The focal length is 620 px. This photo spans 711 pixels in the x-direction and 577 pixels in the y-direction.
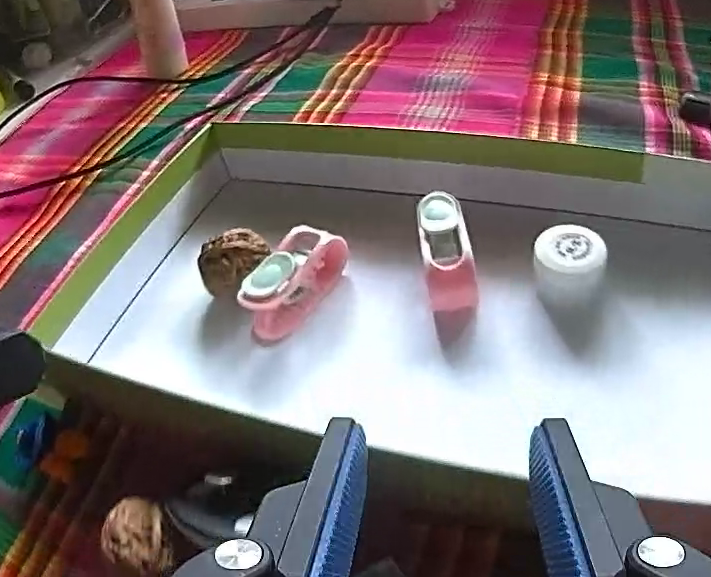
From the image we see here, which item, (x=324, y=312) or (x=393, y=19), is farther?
(x=393, y=19)

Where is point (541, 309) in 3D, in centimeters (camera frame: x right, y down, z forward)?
(6.8, 0.8, 21.8)

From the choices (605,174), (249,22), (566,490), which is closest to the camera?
(566,490)

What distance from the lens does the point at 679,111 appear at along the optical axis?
299mm

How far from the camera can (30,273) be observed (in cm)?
29.5

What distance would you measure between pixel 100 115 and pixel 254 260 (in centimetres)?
26.0

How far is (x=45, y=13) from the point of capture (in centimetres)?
52.3

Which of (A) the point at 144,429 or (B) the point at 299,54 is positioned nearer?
(A) the point at 144,429

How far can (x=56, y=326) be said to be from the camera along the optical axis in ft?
0.713

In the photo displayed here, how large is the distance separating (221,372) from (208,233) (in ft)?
0.279

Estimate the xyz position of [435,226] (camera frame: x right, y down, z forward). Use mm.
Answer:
(29, -23, 224)

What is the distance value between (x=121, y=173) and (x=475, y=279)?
22.6cm

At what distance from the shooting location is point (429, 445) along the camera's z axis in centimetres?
18.8

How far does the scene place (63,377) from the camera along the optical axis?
20.8 centimetres

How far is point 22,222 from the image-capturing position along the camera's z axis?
0.336m

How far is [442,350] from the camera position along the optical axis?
0.700 feet

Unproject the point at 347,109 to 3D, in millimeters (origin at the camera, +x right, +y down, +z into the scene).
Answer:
(-6, -103, 345)

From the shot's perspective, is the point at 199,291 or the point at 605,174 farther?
the point at 199,291

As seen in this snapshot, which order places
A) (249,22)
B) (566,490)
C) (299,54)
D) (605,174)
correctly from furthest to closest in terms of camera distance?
(249,22) → (299,54) → (605,174) → (566,490)

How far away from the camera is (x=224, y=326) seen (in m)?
0.240

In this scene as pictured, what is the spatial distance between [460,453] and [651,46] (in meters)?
0.332

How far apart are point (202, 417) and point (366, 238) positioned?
11.6 cm

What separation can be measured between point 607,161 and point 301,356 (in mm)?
141
